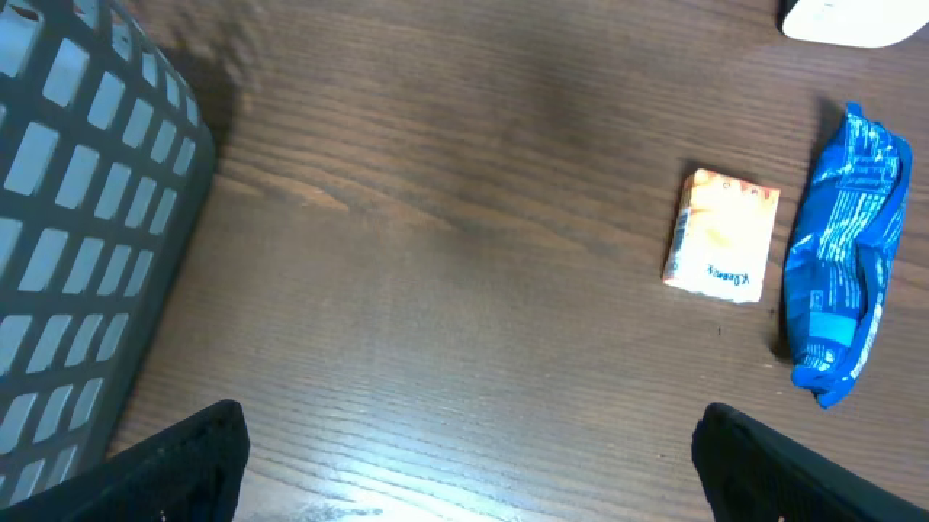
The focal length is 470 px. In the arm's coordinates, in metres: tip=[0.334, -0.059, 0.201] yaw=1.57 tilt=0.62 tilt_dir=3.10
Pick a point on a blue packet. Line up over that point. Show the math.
Blue packet: at (849, 224)
Going straight down, the gripper lands at: (455, 369)
Gap right in the image ≈ 0.252 m
Gap up in the image ≈ 0.095 m
Image right, in the arm's axes = (cos(yaw), sin(yaw)) = (cos(1.57), sin(1.57)) = (0.001, 1.000)
Image up, in the arm's axes = (-sin(yaw), cos(yaw)) = (-1.000, 0.001)
Move = gap right · image right + gap up · image up = 0.252 · (0.001, 1.000) + 0.095 · (-1.000, 0.001) = (-0.095, 0.252) m
Goal = tip + move = (0.334, -0.059) + (-0.095, 0.252) = (0.239, 0.193) m
Length of the move = √((-0.095)² + 0.252²) = 0.269 m
Lined up before the move (within 0.02 m)? 0.269 ≥ 0.02, so no
